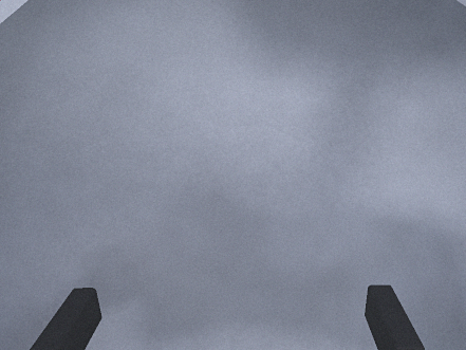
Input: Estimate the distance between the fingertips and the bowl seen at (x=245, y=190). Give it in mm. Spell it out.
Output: forty-two millimetres
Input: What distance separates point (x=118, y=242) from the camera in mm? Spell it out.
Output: one hundred fifty-five millimetres
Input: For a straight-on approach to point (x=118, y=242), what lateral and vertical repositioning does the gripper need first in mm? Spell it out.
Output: forty-six millimetres to the left, fifteen millimetres up
